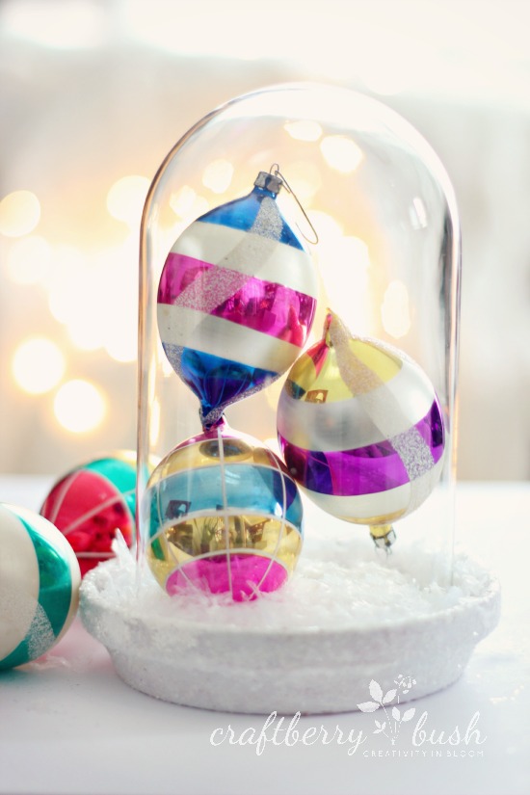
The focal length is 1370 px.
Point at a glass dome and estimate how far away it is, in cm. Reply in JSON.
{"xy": [296, 335], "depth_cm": 54.0}
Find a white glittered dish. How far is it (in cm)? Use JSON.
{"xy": [297, 629], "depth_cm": 48.7}
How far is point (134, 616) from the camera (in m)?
0.508
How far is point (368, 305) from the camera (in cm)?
60.5
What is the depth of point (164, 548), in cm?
52.6
